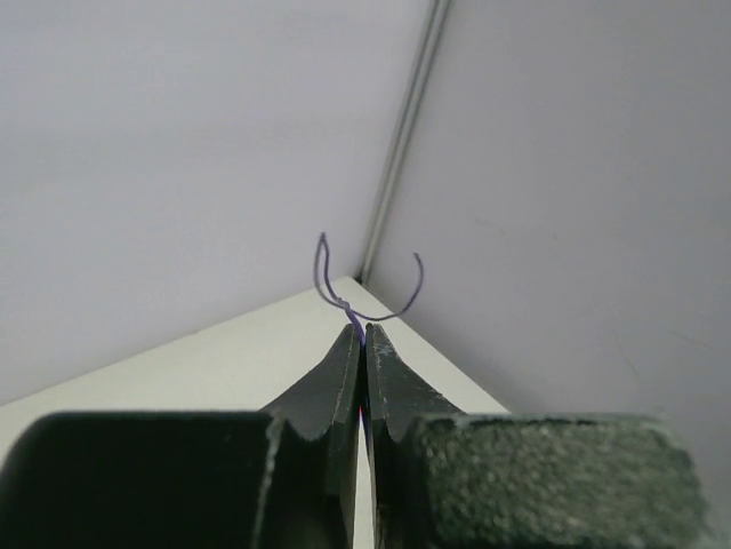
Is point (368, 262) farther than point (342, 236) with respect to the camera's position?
Yes

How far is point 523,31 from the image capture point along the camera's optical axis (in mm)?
731

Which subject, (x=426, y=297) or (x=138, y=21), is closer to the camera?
(x=138, y=21)

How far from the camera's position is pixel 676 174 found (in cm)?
63.4

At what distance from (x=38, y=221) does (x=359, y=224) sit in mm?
650

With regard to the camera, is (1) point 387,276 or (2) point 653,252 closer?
(2) point 653,252

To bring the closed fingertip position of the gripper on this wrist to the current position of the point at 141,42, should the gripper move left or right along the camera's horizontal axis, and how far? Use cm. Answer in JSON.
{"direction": "left", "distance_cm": 25.6}

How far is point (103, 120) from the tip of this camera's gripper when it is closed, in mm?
538

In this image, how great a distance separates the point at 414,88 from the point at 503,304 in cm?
47.2

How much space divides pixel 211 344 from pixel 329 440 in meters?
0.854

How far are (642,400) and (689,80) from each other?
507mm

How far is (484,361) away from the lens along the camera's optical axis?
3.259ft

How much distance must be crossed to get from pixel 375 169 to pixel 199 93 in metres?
0.456

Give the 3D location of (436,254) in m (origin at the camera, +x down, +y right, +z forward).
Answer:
(-0.068, 0.163, 1.007)

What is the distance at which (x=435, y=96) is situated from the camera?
0.888 m

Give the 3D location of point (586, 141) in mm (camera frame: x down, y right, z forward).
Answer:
(-229, 355, 708)

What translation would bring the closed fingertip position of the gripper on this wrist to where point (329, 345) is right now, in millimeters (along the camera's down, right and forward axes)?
(107, -69, 767)

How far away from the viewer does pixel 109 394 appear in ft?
2.341

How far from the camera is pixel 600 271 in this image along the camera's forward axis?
2.477 ft

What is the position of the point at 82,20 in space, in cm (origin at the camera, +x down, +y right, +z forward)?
(-27.7, -29.4, 46.6)

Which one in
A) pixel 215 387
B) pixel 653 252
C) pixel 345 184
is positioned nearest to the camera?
pixel 653 252

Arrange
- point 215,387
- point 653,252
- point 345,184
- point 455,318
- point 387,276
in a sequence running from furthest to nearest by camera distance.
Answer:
point 387,276 > point 455,318 > point 345,184 > point 215,387 > point 653,252

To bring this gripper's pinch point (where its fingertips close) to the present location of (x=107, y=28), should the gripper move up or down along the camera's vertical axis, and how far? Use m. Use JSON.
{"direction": "up", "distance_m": 0.297}

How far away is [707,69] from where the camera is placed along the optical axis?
1.889ft

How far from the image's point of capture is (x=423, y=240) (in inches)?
40.32

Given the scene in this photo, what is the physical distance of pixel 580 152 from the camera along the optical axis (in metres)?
0.721

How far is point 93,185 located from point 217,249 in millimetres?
241
